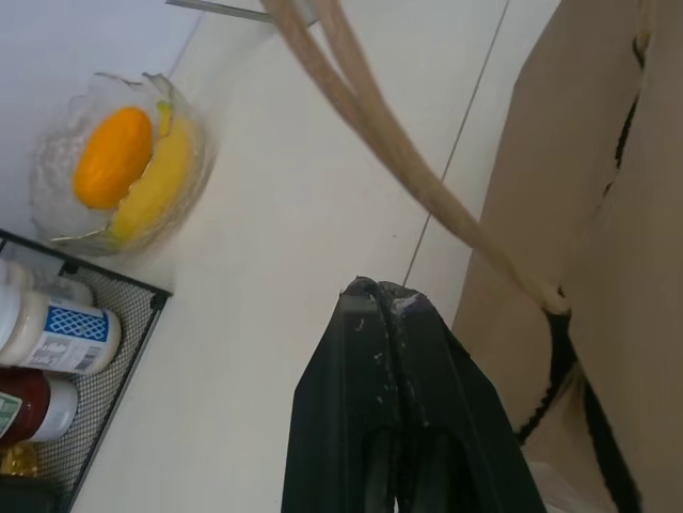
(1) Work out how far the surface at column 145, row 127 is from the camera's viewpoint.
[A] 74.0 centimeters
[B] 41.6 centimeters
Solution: B
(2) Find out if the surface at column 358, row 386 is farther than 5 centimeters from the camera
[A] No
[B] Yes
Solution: B
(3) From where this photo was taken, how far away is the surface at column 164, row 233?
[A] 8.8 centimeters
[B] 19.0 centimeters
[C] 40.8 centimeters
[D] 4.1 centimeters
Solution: C
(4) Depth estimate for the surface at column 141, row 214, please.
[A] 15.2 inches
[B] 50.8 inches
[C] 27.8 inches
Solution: A
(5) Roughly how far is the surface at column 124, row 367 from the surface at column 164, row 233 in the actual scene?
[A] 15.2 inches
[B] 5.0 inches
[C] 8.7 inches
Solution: B
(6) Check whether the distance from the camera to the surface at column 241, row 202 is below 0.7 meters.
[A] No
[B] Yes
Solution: B
